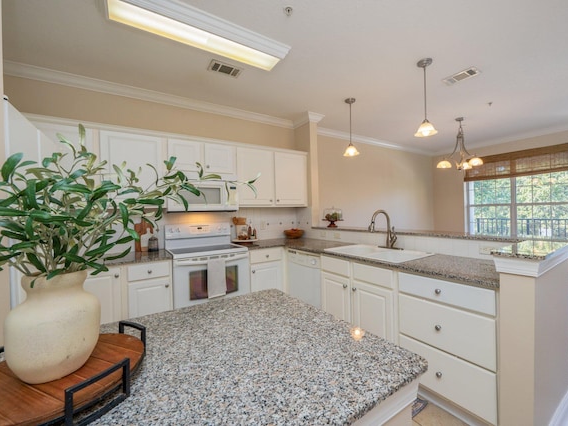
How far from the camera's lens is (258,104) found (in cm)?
334

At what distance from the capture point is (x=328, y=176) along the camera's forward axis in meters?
4.41

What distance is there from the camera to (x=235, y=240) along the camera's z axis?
3.28m

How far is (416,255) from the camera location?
228 centimetres

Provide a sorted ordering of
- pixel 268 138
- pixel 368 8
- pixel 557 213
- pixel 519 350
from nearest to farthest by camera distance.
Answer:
pixel 519 350, pixel 368 8, pixel 268 138, pixel 557 213

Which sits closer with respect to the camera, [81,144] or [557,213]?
[81,144]

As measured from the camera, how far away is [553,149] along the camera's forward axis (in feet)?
14.5

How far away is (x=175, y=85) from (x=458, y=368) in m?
3.51

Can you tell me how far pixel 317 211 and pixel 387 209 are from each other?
7.26ft

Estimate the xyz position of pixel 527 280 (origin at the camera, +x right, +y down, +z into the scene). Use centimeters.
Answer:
(118, 32, 120)

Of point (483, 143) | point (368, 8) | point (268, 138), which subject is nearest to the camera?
point (368, 8)

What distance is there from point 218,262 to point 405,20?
260 cm

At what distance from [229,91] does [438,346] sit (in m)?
3.11

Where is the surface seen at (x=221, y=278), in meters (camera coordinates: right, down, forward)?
(-0.62, 0.66, 2.61)

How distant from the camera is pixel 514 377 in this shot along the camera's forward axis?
50.1 inches

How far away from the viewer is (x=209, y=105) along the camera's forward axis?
3321 millimetres

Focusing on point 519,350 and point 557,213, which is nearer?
point 519,350

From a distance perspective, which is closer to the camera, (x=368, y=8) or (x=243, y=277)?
(x=368, y=8)

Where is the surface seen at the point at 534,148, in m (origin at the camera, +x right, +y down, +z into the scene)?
(4.71, -1.21, 4.65)

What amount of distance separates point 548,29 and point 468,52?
0.53 metres

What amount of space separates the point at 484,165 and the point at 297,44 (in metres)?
5.28

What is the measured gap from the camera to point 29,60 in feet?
7.81

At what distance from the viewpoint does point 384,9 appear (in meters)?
1.79
